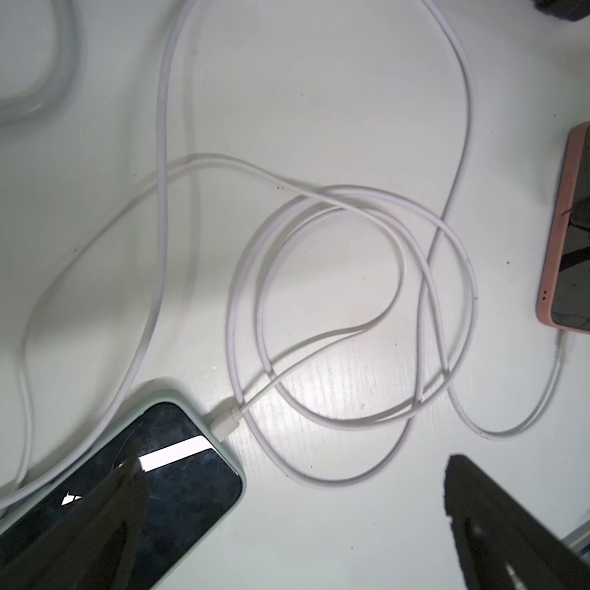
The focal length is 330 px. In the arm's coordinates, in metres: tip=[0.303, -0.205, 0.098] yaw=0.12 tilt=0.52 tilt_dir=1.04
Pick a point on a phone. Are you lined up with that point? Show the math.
Phone: pixel (582, 254)
Spot straight below the gripper: (245, 377)
Gap right in the image ≈ 0.247 m
Gap up in the image ≈ 0.062 m
Image right, in the arm's axes = (cos(yaw), sin(yaw)) = (cos(0.12), sin(0.12)) = (0.993, 0.120)
Image up, in the arm's axes = (-sin(yaw), cos(yaw)) = (-0.120, 0.993)
Move = gap right × image right + gap up × image up = 0.247 × (0.993, 0.120) + 0.062 × (-0.120, 0.993) = (0.238, 0.091) m
New position = tip + move = (0.303, -0.205) + (0.238, 0.091) = (0.541, -0.114) m
Distance to move = √(0.238² + 0.091²) = 0.255 m
Lined up (within 0.02 m)? 0.255 ≥ 0.02, so no
